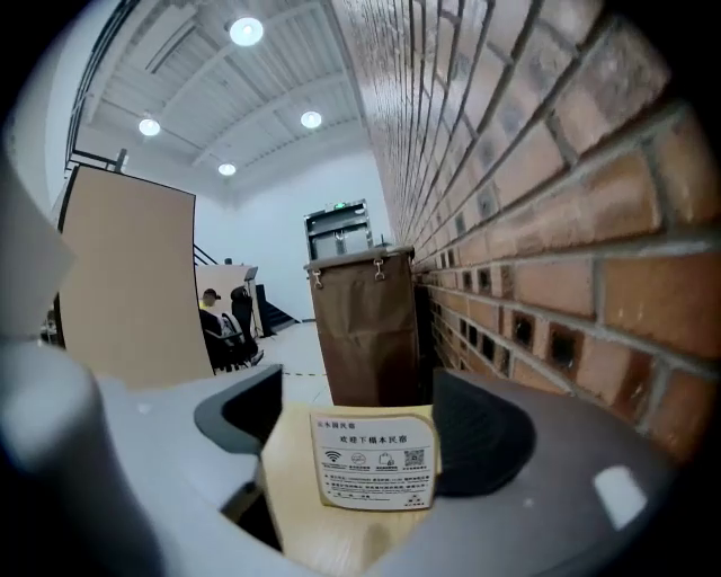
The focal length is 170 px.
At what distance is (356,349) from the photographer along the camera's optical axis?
587 millimetres

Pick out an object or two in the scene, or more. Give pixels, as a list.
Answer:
- card stand (374,460)

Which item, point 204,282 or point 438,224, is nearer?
point 438,224

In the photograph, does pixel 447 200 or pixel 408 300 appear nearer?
pixel 447 200

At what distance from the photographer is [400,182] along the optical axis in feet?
3.318

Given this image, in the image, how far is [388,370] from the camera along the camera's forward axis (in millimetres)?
564

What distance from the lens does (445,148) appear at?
0.924 ft

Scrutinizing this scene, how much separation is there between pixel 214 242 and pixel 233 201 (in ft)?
6.106

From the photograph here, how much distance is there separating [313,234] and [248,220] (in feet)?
8.376

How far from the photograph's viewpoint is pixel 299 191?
4.573 m

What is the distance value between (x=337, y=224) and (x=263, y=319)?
124.26 inches

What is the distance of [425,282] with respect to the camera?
0.838 m

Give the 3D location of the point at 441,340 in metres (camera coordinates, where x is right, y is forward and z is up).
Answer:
(0.336, 0.641, -0.226)

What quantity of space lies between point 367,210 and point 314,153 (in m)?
2.561

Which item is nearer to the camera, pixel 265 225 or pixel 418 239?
pixel 418 239

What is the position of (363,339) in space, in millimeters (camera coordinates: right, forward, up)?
(14, 580, -189)

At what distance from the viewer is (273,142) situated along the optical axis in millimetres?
4037

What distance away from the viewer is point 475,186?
0.227 metres
